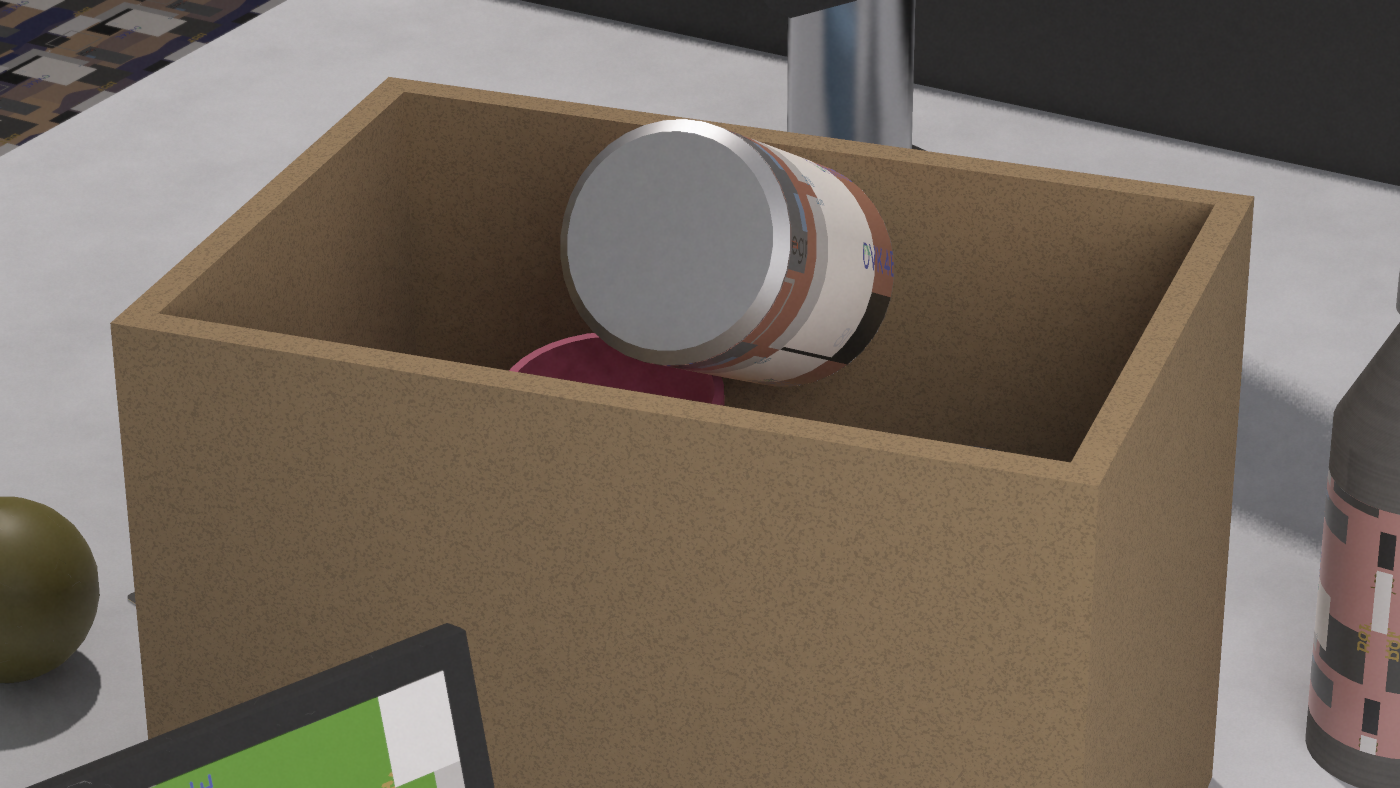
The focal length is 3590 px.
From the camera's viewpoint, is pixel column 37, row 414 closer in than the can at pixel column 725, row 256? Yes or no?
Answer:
No
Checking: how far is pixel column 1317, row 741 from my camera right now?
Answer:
Somewhere near 1.24 meters.
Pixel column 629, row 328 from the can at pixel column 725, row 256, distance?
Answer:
That's roughly 0.04 meters.
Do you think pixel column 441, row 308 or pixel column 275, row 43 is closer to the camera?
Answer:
Pixel column 441, row 308 is nearer the lens.
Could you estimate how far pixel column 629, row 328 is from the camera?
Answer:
Estimated at 1.07 meters.
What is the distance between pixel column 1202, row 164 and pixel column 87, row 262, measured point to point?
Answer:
Around 0.52 meters.
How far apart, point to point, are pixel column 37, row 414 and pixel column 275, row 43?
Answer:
Estimated: 0.41 meters.
